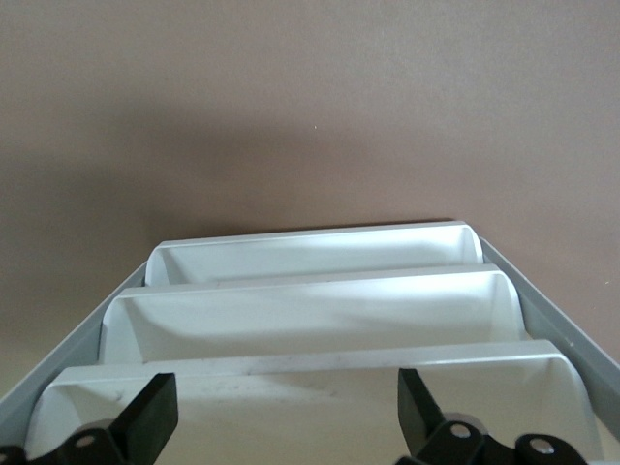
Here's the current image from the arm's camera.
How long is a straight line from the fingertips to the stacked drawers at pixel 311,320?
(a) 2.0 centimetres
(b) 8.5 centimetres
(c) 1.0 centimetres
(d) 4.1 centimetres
(b) 8.5 centimetres
